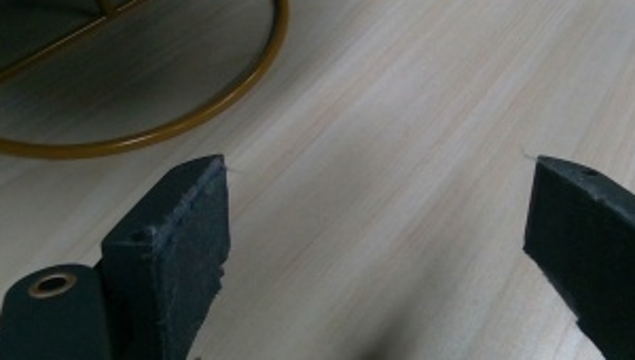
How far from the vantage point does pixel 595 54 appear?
0.673 ft

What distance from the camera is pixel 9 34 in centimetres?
21.0

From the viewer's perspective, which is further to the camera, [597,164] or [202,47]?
[202,47]

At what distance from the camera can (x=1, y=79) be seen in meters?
0.195

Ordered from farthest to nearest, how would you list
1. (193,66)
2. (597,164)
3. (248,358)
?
(193,66) > (597,164) > (248,358)

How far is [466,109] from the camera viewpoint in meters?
0.187

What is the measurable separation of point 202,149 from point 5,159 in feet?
0.236

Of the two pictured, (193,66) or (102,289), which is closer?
(102,289)

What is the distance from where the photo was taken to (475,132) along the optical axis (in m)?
0.181

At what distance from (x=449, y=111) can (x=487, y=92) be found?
0.021 m

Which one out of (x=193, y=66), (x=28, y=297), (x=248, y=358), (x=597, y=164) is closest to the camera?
(x=28, y=297)

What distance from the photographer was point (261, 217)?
16.1cm

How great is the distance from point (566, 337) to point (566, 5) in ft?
0.555

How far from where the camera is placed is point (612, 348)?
7.5cm

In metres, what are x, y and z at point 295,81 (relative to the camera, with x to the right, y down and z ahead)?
(-0.009, -0.042, 0.195)

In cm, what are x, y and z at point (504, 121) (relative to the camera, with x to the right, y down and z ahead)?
(7.7, -2.4, 18.3)

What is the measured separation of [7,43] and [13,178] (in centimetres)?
7.7

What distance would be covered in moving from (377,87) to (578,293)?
0.417 feet

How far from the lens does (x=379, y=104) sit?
0.188 metres

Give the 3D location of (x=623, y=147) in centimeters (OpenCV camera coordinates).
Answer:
(12.3, -1.3, 17.7)

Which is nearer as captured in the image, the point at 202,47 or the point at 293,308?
the point at 293,308

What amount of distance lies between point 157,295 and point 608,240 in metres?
0.072

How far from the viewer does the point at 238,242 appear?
0.513 ft
